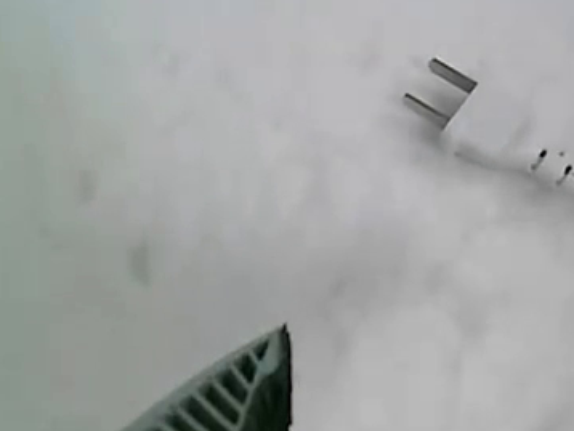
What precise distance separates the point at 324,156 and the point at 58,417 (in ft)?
0.279

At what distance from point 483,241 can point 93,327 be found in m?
0.092

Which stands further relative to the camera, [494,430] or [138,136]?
[138,136]

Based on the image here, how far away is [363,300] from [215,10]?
8.2 centimetres

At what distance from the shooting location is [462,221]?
169 mm

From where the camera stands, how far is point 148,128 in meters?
0.180

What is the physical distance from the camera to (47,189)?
17.8cm

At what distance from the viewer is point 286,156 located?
0.176m

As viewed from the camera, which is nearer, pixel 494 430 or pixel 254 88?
pixel 494 430

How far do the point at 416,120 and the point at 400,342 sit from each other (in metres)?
0.053

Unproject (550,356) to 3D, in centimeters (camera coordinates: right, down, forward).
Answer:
(5.9, 3.2, 16.2)

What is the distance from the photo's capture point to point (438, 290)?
166 mm

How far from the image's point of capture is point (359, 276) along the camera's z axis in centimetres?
16.8

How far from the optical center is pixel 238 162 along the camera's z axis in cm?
17.6

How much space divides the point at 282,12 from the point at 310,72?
0.018m

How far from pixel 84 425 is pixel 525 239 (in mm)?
108

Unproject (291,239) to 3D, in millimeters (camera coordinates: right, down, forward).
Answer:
(1, 6, 171)

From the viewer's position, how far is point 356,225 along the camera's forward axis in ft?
0.561

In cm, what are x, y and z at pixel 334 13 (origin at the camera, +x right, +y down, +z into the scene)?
(1.2, -5.1, 18.4)

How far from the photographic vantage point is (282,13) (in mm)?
185
